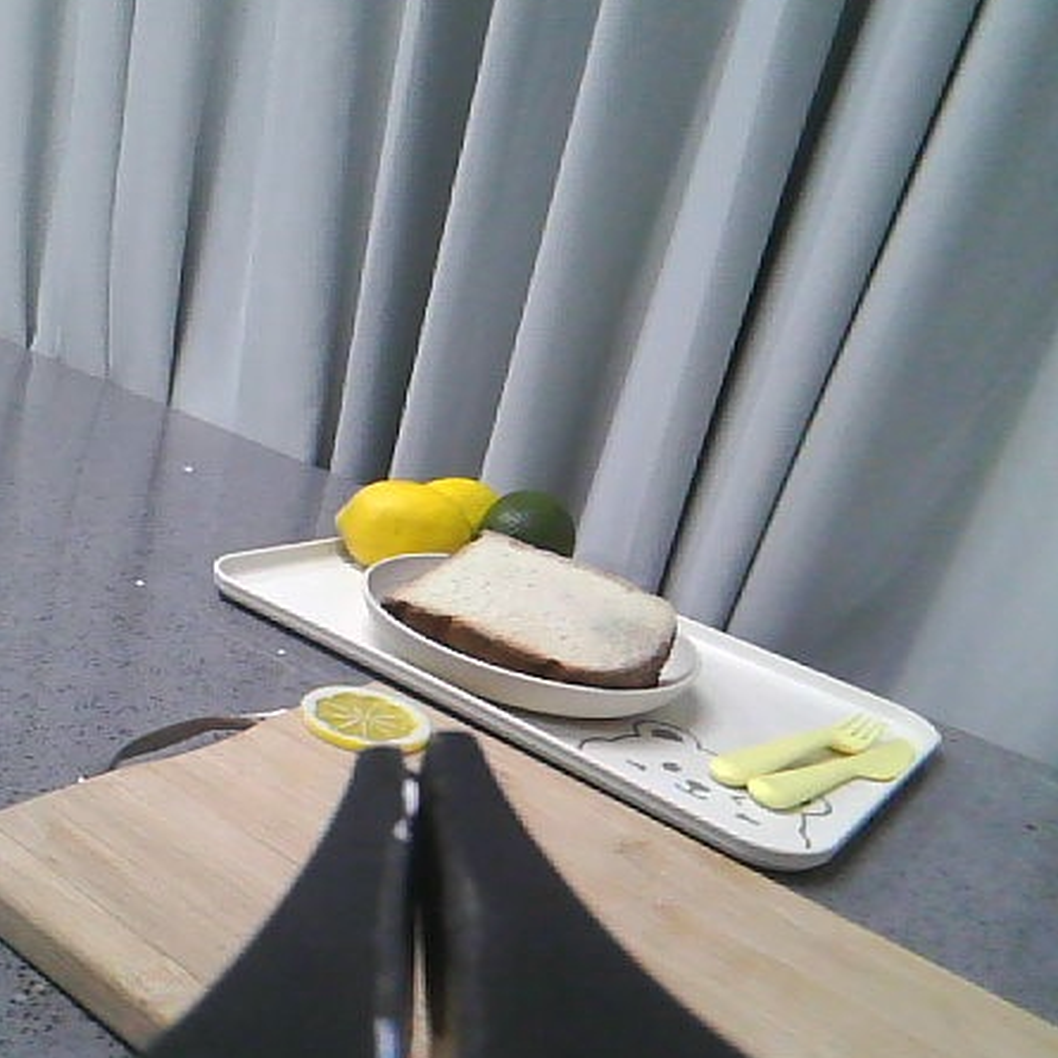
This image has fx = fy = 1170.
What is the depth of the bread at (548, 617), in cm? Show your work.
True span ≈ 13.7 cm
Edges: (425, 574), (663, 658)
Apparent span = √((663 − 425)² + (658 − 574)²) = 252 px
Distance from the camera = focal length × true span ÷ apparent span = 1170 × 13.7 ÷ 252 = 63.6 cm
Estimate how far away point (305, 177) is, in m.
1.024
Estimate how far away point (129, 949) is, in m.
0.341
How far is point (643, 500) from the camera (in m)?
0.849
